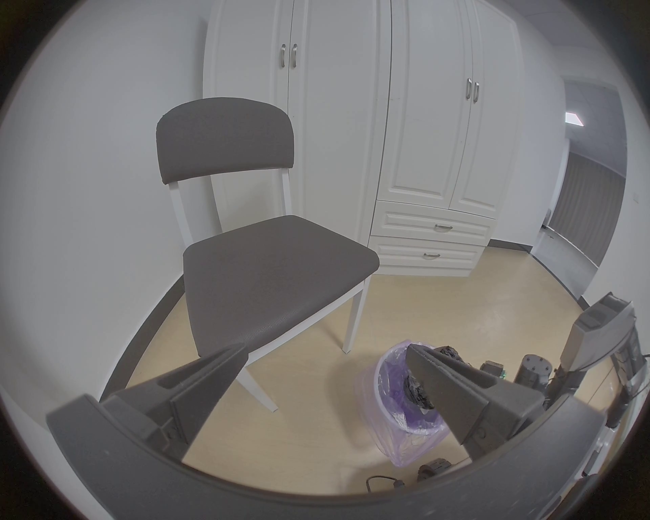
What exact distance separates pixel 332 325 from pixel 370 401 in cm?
41.9

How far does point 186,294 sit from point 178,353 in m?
0.548

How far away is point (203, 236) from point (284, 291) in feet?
3.266

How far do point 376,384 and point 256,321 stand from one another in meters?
0.296

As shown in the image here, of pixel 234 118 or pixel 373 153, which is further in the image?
pixel 373 153

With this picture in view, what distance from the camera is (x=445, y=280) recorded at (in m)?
1.005

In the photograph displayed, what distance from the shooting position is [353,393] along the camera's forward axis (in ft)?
1.624

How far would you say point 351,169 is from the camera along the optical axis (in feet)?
2.289

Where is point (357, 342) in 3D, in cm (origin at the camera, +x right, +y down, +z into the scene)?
(13.6, 33.1, 66.7)

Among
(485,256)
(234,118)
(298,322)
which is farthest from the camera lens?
(485,256)

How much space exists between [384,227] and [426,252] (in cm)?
32.0

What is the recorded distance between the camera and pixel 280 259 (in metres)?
0.355

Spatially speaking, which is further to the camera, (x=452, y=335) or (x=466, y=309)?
(x=466, y=309)

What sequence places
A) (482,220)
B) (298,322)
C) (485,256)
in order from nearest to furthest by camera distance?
(298,322), (482,220), (485,256)

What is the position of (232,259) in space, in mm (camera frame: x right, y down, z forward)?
(-196, -3, 346)

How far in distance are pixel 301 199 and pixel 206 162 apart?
475 millimetres

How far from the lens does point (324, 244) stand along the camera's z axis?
1.354ft

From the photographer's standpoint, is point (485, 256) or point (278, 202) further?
point (485, 256)

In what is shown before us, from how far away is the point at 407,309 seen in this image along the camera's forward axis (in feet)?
2.646

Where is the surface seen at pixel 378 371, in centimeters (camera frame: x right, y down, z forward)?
(12.3, 25.2, 34.9)

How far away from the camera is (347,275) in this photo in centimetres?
32.0

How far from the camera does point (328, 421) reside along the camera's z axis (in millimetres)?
418

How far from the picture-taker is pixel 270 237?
432 mm
